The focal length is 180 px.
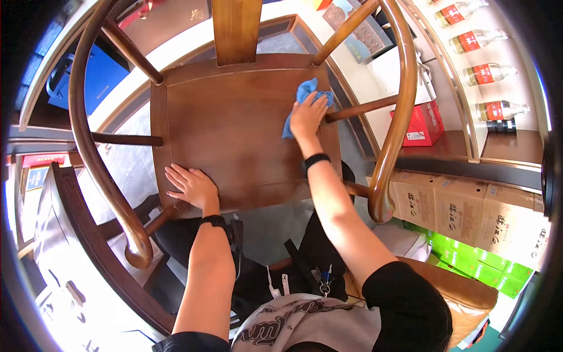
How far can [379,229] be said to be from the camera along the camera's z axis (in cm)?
101.8

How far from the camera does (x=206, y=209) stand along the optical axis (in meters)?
0.403

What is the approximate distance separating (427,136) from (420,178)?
0.715 ft

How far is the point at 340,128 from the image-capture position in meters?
1.005

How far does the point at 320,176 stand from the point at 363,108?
0.626 feet

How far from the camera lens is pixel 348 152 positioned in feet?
3.361

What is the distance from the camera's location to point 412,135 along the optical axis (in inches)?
29.72

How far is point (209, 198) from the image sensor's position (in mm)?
429

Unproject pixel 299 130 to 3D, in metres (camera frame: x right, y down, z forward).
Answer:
(0.045, -0.112, 0.430)

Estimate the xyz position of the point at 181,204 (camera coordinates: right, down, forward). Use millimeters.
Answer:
(-280, 78, 450)

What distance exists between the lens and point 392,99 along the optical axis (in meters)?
0.281

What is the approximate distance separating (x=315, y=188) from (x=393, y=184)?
0.713 m

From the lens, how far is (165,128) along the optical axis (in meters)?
0.413

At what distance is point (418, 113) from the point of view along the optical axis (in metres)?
0.656

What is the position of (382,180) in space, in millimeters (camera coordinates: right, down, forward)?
(197, 9, 309)
